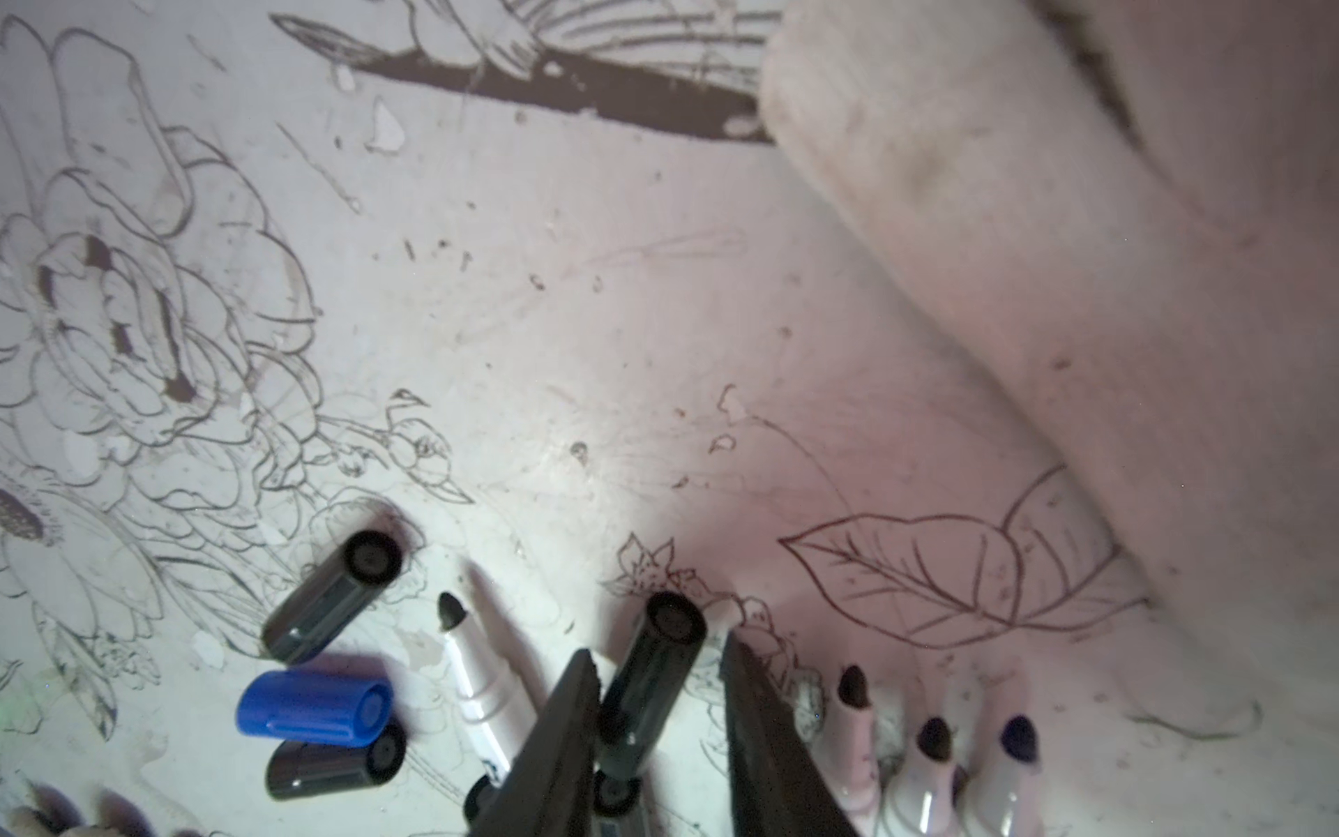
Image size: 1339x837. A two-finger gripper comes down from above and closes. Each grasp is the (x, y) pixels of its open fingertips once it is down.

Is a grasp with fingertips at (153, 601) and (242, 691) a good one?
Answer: No

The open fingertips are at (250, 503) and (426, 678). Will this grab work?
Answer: Yes

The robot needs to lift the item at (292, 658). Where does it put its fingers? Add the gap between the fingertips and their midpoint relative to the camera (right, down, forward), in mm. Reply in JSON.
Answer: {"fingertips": [[289, 526], [403, 644]], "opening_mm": 36, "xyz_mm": [-71, 38, 107]}

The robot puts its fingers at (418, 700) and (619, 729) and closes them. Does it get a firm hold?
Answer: Yes

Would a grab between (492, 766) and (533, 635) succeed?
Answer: No

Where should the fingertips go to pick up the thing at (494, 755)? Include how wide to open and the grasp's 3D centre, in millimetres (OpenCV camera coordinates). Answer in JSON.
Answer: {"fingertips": [[435, 670], [564, 661]], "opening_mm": 34, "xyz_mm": [-36, 54, 105]}

